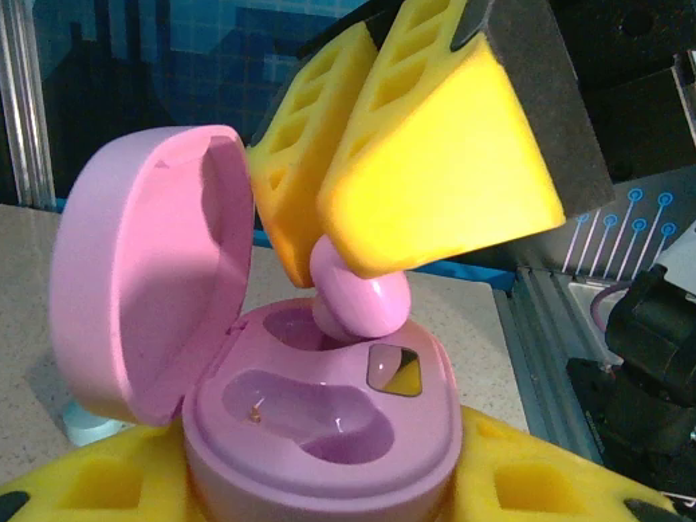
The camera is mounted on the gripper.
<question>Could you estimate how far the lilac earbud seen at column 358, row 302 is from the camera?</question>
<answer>87 mm</answer>
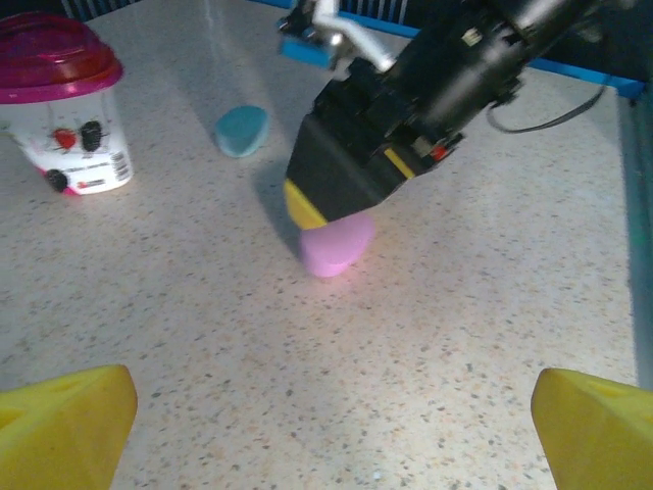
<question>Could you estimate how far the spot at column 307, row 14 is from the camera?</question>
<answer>226 mm</answer>
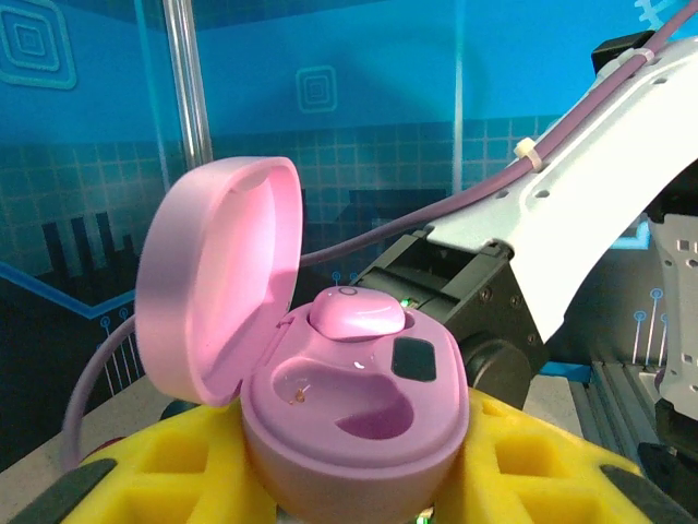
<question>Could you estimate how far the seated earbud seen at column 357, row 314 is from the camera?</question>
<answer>88 mm</answer>
